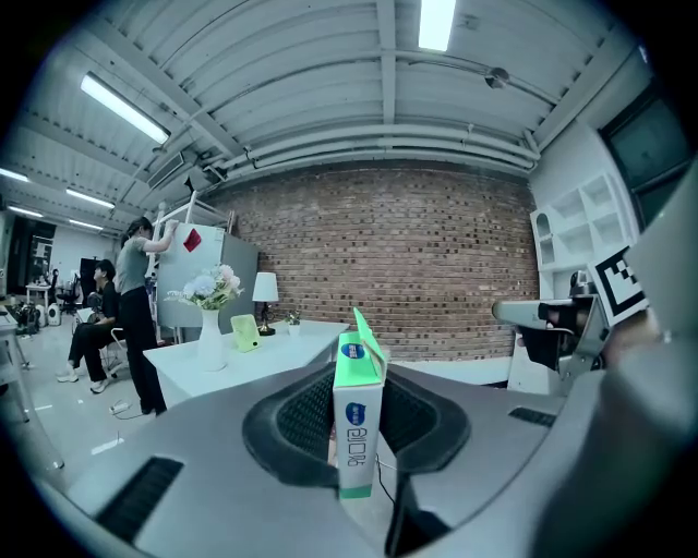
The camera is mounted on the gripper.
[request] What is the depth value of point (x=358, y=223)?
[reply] The camera is 161.2 cm from point (x=358, y=223).
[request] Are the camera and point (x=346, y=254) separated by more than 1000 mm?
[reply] Yes.
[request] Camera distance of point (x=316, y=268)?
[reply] It's 164.5 cm away.
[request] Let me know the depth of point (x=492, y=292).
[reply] It's 136.5 cm away.
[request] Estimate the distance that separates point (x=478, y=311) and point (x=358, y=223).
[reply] The distance is about 148.9 cm.
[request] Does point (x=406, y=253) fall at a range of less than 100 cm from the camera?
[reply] No.
